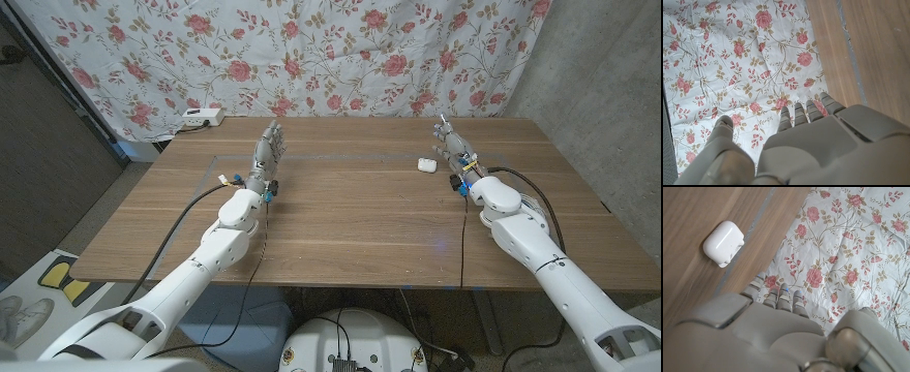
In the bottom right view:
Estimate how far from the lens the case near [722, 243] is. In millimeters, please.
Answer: About 175 millimeters from the camera.
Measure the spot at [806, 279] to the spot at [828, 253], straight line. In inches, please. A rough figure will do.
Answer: I get 6 inches.
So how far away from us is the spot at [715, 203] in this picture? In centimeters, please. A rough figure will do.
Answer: 16 centimeters or so.
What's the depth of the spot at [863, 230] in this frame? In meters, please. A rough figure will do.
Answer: That's 0.52 meters.
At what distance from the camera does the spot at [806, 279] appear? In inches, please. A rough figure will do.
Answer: Estimated at 21 inches.
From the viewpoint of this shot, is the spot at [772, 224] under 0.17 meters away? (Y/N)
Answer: N
